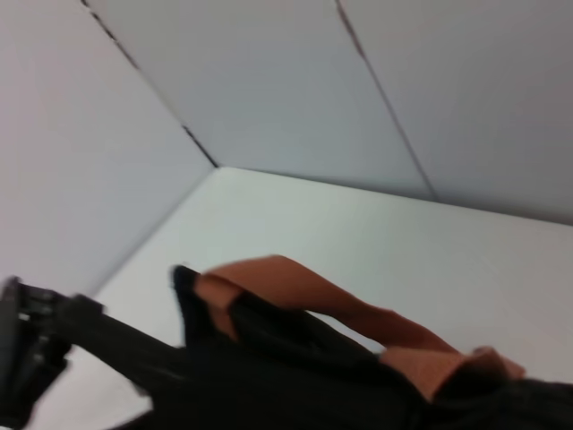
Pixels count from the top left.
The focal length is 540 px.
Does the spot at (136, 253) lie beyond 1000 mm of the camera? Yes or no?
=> no
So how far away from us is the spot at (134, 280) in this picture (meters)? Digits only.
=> 0.727
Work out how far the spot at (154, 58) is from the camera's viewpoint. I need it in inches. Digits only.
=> 27.6
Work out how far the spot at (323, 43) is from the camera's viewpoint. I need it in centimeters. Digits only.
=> 46.8
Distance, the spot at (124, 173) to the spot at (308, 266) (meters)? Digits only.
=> 0.353
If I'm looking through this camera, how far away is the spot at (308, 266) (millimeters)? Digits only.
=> 569
